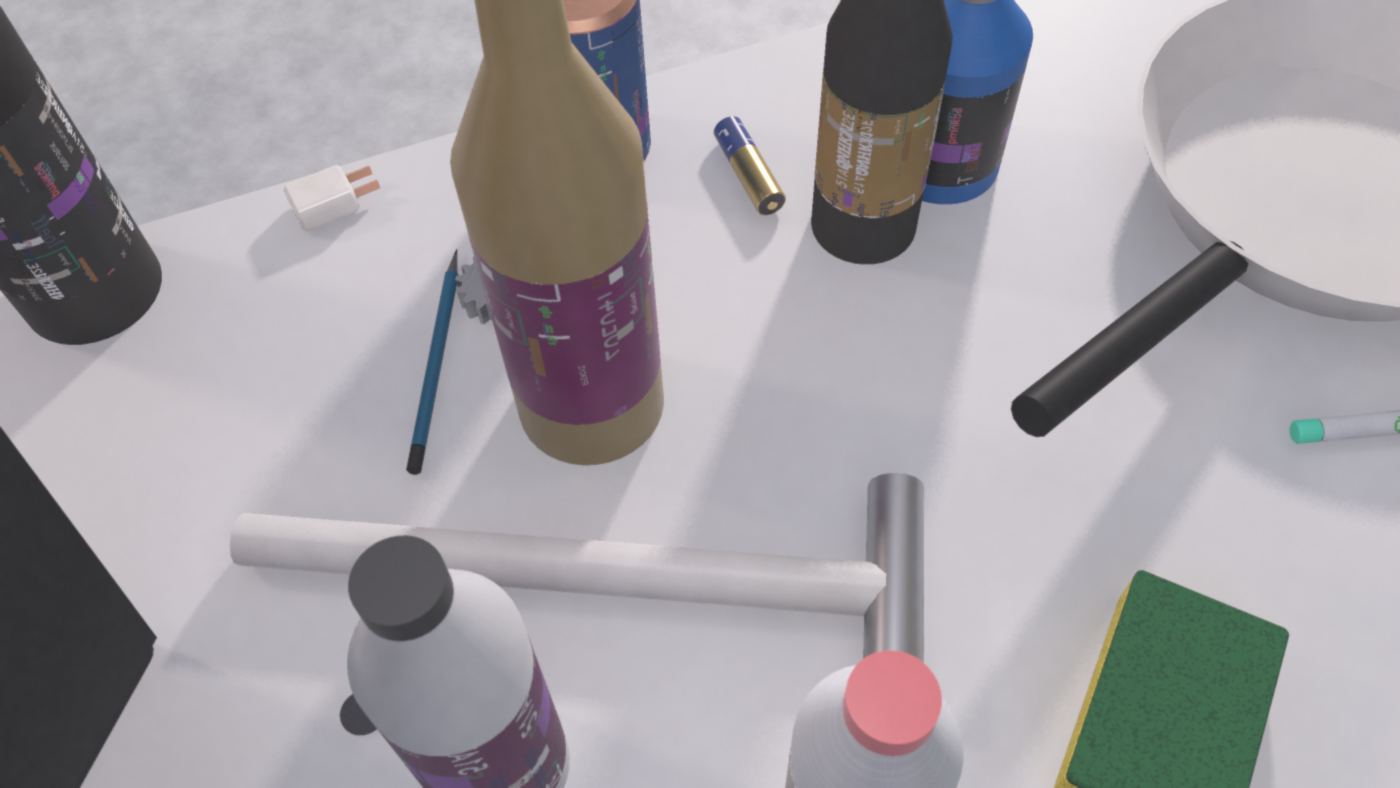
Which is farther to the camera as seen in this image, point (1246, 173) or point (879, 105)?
point (1246, 173)

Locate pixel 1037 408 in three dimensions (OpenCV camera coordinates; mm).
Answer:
(151, 6, 558)

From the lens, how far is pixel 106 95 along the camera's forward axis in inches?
77.16

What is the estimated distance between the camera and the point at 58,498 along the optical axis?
627 mm

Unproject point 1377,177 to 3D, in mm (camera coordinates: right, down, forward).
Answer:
(388, -124, 715)

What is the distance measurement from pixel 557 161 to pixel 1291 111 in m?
0.50

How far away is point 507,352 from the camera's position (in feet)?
1.87

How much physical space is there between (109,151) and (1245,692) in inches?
72.48

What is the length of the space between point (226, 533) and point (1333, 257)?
60.3 centimetres

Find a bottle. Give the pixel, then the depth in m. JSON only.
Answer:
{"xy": [876, 729], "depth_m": 0.384}

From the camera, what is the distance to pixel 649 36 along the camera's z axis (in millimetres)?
2004

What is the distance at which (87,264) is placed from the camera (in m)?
0.64

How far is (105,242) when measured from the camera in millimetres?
640

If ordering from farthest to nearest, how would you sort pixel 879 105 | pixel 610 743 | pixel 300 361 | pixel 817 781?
pixel 300 361
pixel 879 105
pixel 610 743
pixel 817 781

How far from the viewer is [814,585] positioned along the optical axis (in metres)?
0.57

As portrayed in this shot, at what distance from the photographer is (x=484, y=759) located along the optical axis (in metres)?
0.45

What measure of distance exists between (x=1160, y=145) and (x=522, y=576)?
0.44m

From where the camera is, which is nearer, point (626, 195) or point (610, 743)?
point (626, 195)
